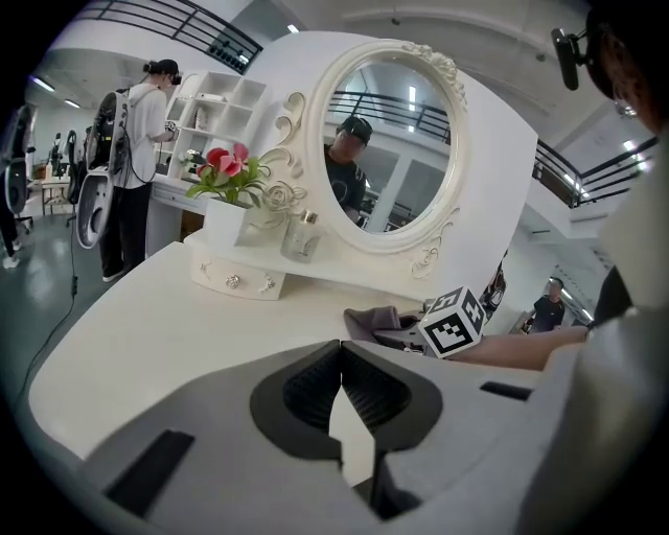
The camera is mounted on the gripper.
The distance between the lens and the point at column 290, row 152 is 0.281 m.
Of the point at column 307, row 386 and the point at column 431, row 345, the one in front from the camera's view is the point at column 307, row 386.
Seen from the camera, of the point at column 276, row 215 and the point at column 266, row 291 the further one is the point at column 276, row 215.
